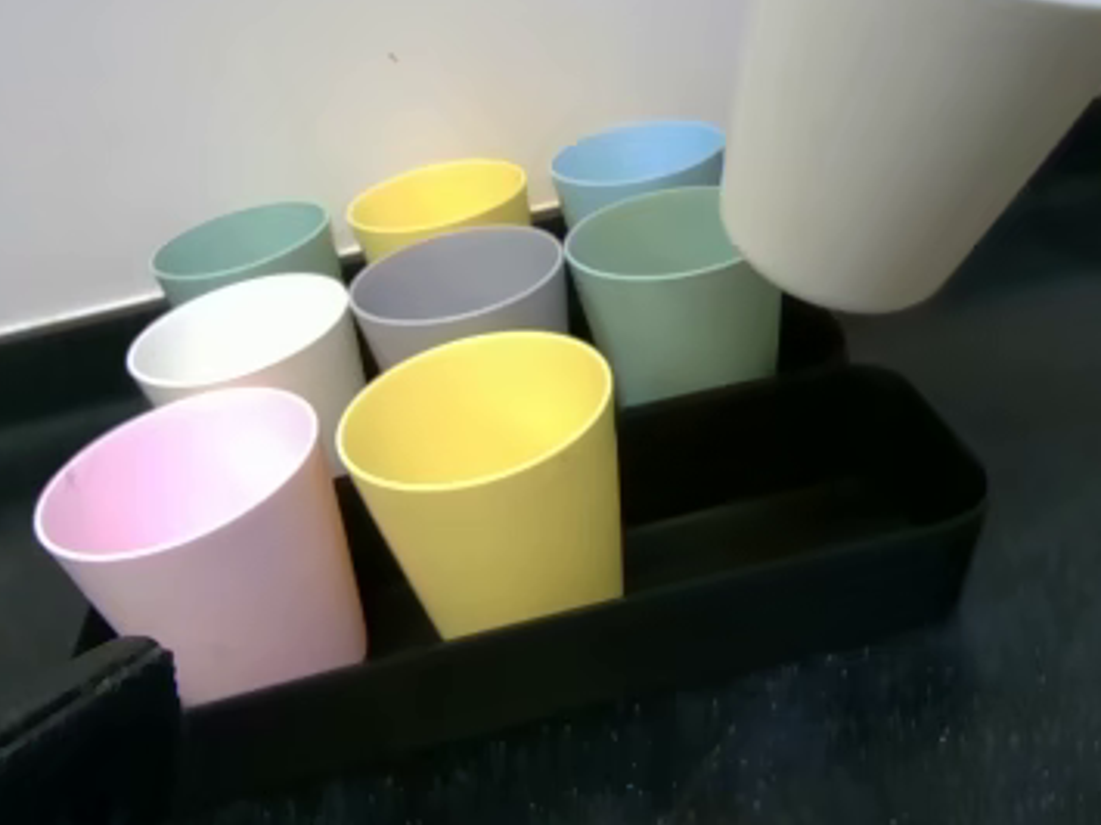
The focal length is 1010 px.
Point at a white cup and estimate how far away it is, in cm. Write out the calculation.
Pixel: (938, 63)
Opposite edges: (744, 35), (1093, 97)
Apparent size = √((1093 − 744)² + (97 − 35)²) = 354 px
True size ≈ 7.1 cm
Distance = focal length × true size / apparent size = 1010 × 7.1 / 354 = 20.3 cm
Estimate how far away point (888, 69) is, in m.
0.191
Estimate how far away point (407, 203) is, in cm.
44.9
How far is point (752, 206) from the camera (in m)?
0.239
